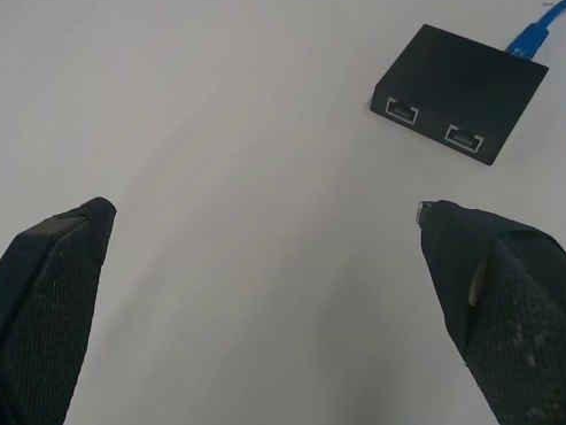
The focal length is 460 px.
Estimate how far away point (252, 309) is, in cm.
16.4
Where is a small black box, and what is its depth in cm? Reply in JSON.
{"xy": [452, 89], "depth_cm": 18.8}
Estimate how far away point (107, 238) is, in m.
0.103
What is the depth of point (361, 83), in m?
0.217
